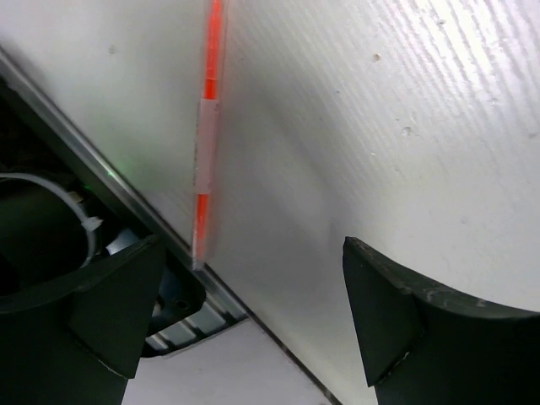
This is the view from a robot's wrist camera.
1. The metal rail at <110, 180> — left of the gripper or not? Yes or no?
Yes
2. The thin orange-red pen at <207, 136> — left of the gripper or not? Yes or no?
Yes
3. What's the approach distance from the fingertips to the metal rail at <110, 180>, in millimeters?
47 millimeters
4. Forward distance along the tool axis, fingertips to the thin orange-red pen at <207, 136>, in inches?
1.9 inches
